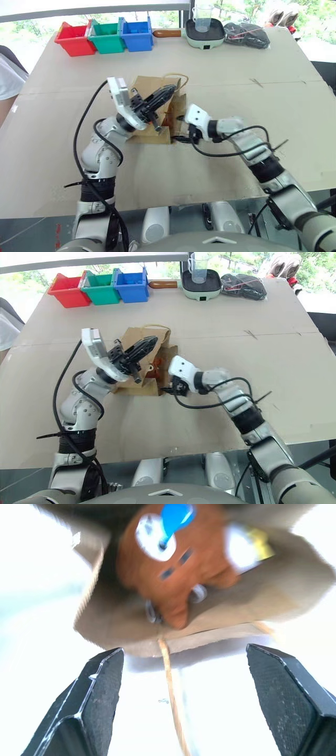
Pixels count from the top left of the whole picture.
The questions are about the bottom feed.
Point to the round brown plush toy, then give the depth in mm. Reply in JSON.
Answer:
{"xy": [173, 562], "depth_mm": 153}

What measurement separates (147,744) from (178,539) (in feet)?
0.470

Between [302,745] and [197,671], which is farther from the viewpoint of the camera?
[197,671]

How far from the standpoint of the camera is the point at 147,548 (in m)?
0.151

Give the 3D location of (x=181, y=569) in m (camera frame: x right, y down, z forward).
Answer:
(0.012, -0.047, 0.155)

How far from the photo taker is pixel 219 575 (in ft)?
0.545

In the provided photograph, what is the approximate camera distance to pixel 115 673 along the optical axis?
0.298 feet

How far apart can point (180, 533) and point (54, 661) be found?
0.147 m

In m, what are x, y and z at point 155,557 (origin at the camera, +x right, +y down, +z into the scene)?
(-0.008, -0.055, 0.152)

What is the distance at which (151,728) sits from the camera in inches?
5.35

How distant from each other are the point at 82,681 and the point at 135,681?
92mm

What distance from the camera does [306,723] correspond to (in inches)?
2.39

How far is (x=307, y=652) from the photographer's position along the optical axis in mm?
156

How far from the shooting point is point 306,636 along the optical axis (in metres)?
0.162

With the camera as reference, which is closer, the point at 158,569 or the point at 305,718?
the point at 305,718

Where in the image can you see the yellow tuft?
[262,547]

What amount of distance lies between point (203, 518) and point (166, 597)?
6.5 cm

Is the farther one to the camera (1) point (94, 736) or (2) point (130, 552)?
(2) point (130, 552)

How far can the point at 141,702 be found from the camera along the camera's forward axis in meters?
0.148
